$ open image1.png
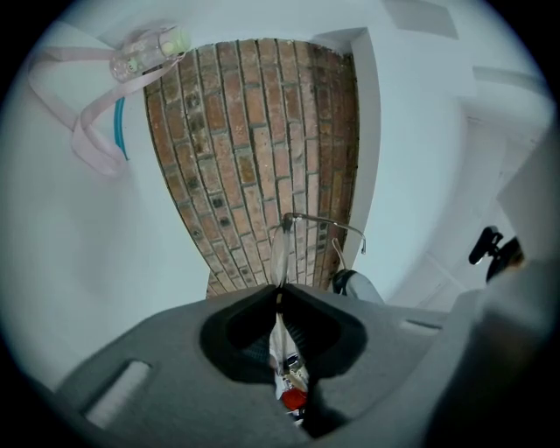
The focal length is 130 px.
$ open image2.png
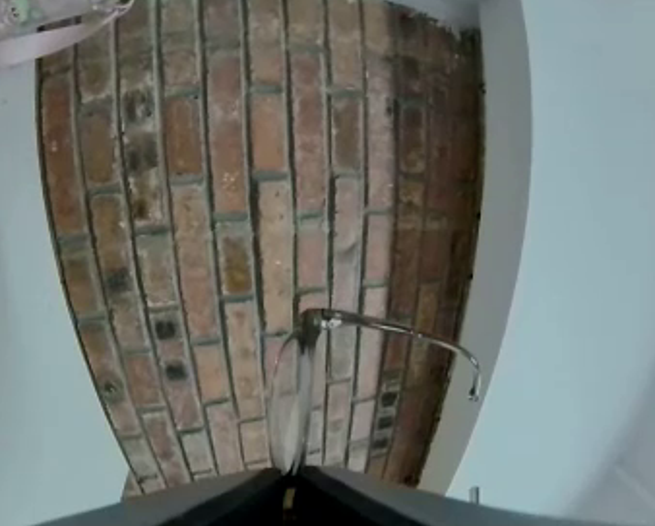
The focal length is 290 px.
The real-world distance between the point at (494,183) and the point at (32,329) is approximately 691 mm.
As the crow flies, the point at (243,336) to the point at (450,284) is 402 mm.
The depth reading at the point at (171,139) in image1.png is 284 mm.
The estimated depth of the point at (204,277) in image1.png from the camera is 491 mm.
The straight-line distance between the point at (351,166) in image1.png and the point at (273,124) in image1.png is 352 mm.
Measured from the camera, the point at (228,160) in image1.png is 364 mm away.
